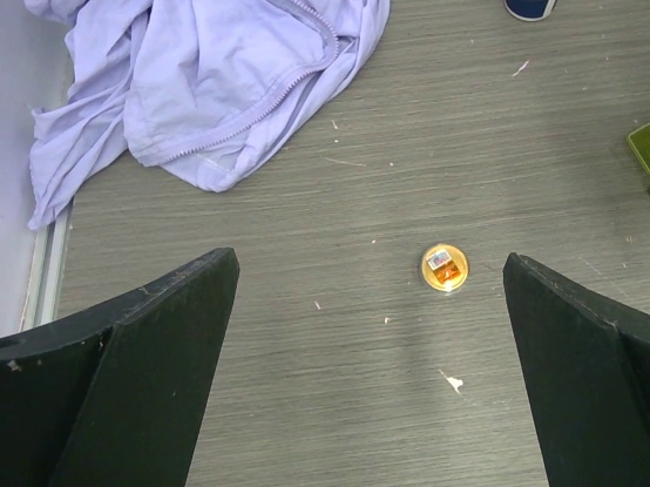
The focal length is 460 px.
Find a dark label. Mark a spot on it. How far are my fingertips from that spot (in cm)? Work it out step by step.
Where the fingertips would meet: pixel (368, 259), depth ≈ 14.9 cm
Dark label: pixel (529, 5), depth ≈ 43.7 cm
Forward = object depth - fingertip depth = 43.7 - 14.9 = 28.8 cm
Right of the fingertips ≈ 15.0 cm
Down from the fingertips ≈ -21.0 cm
Distance = √(forward² + right² + down²) = √(28.8² + 15.0² + (-21.0)²) = 38.7 cm
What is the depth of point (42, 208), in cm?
41.2
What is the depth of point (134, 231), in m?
0.400
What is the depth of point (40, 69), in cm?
47.2
